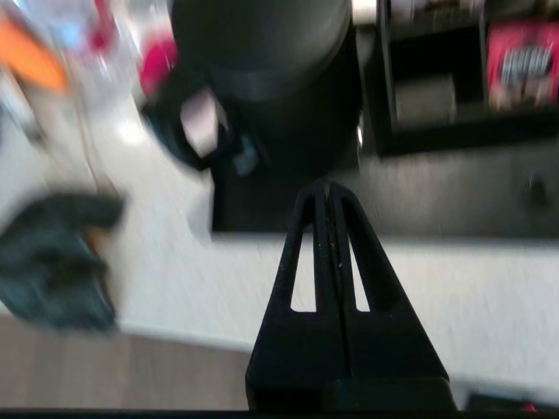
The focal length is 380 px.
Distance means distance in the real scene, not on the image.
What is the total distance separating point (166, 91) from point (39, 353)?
1.511 metres

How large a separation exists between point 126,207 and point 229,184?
0.131 m

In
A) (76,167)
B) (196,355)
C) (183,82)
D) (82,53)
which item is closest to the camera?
(183,82)

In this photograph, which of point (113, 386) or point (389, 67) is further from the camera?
point (113, 386)

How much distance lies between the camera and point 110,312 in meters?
0.424

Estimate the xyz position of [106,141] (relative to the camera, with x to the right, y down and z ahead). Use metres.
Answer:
(-0.211, -0.083, 0.469)

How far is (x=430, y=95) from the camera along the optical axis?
14.94 inches

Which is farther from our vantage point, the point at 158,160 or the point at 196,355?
the point at 196,355

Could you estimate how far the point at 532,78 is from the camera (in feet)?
1.066

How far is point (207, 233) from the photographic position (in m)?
0.423

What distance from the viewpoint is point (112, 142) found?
0.466 m

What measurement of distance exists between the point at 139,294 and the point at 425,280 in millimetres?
311

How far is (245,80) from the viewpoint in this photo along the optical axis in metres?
0.232

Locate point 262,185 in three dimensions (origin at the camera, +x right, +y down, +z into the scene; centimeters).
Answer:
(-1.8, -2.5, 41.3)

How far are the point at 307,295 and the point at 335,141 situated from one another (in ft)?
0.531

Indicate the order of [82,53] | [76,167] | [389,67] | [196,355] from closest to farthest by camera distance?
[389,67] → [82,53] → [76,167] → [196,355]

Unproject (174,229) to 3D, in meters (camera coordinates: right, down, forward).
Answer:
(-0.118, 0.023, 0.432)

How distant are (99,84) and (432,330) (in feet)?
1.585

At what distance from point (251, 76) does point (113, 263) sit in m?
0.310

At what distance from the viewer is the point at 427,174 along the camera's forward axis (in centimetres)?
37.8

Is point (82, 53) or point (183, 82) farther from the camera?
point (82, 53)

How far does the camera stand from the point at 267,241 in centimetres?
40.5

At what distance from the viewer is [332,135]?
1.222 feet
